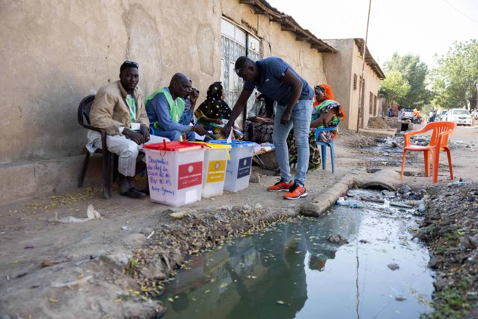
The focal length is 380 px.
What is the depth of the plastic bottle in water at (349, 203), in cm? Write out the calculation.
Edges: (336, 201), (363, 206)
Real size ≈ 30.3 cm
Apparent size = sqrt((363 - 336)^2 + (206 - 201)^2) = 27 px
Distance = focal length * real size / apparent size = 380 * 30.3 / 27 = 426.4 cm
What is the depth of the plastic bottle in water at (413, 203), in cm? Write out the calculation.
Edges: (404, 202), (423, 202)
Real size ≈ 21.7 cm
Apparent size = 423 - 404 = 19 px
Distance = focal length * real size / apparent size = 380 * 21.7 / 19 = 434.0 cm
